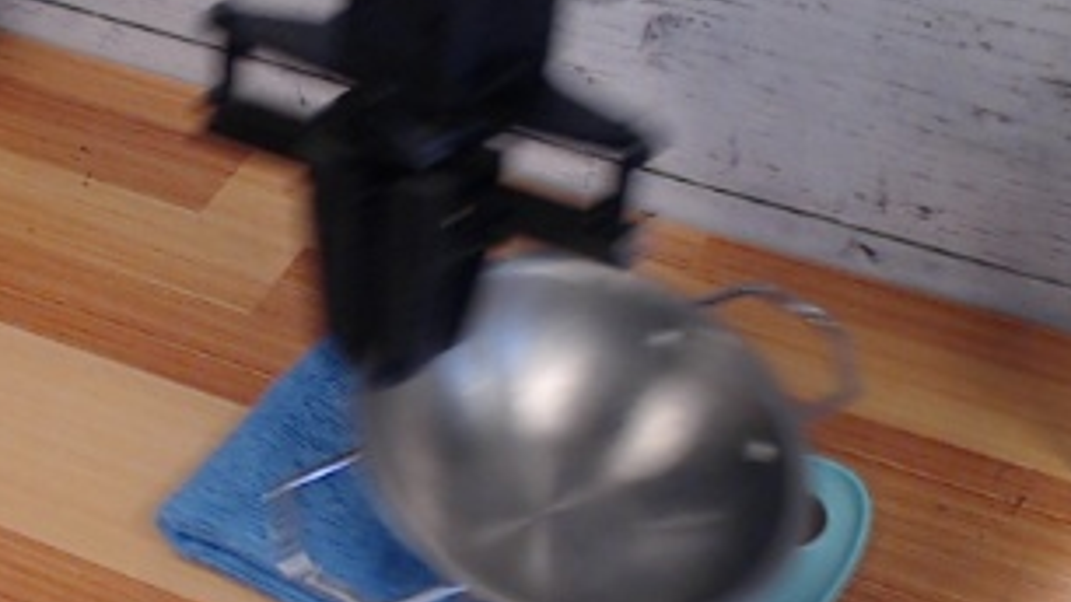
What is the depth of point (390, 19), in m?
0.417
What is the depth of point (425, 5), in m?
0.411
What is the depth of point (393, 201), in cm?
44.4
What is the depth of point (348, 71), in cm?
42.8
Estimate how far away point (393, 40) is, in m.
0.418
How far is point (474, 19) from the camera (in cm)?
41.0
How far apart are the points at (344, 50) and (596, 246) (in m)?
0.064
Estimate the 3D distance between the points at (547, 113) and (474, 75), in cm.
1.7
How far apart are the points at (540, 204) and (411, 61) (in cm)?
3.8
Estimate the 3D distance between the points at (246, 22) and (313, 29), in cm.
1.4
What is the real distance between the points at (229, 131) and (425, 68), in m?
0.059
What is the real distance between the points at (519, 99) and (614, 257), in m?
0.036
